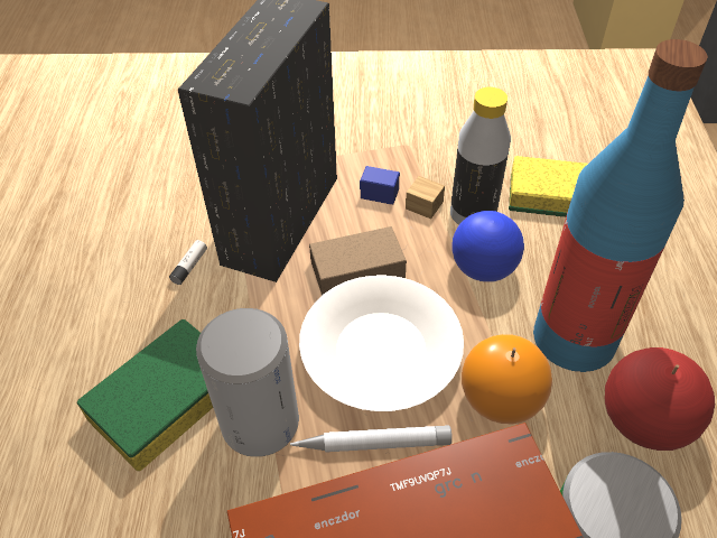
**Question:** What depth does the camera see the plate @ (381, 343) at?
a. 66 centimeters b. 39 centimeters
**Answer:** a. 66 centimeters

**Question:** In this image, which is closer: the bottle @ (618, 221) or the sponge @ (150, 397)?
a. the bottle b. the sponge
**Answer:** a. the bottle

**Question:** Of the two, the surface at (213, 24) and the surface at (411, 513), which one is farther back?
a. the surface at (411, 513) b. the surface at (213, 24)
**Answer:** b. the surface at (213, 24)

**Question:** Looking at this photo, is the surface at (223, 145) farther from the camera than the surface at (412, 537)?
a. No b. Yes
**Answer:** b. Yes

